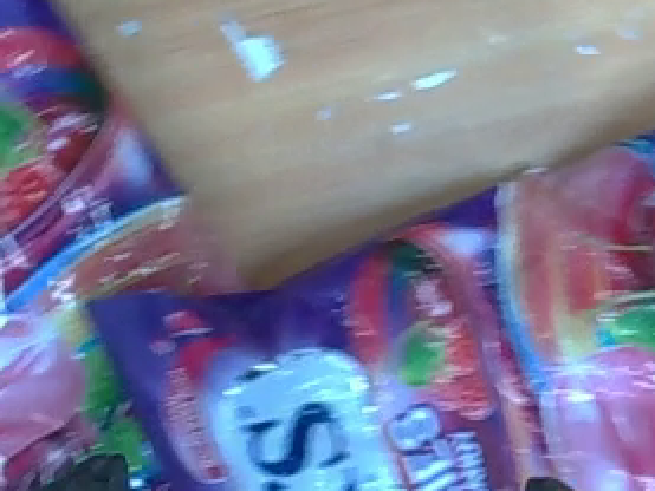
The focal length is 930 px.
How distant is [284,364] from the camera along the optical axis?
0.620 feet

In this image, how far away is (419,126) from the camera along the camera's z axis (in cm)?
22.5

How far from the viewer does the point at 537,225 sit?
206mm

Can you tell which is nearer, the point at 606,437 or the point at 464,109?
the point at 606,437

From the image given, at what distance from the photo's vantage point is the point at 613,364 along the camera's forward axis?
0.203m

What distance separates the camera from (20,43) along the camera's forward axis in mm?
192

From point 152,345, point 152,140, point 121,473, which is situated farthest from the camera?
point 152,140

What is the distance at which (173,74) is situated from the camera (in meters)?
0.216

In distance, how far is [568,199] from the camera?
0.209 metres

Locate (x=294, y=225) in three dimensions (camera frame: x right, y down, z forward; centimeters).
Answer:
(-0.8, -0.4, 22.2)

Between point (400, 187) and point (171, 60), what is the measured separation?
0.198 ft

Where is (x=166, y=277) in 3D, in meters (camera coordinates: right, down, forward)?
(-0.035, 0.007, 0.201)

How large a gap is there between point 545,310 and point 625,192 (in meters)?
0.032

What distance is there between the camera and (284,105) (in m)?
0.220

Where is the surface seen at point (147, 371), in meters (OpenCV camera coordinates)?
(-0.037, 0.026, 0.190)

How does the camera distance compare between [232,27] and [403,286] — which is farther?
[232,27]

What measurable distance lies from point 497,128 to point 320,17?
0.049 m

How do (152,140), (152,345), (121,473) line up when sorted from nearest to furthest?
(121,473), (152,345), (152,140)

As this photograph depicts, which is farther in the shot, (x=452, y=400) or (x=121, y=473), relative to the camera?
(x=452, y=400)

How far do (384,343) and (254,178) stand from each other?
0.175ft

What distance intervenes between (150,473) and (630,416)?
109 millimetres

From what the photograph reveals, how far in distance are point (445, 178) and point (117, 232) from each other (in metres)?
0.080

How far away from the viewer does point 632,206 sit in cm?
20.7
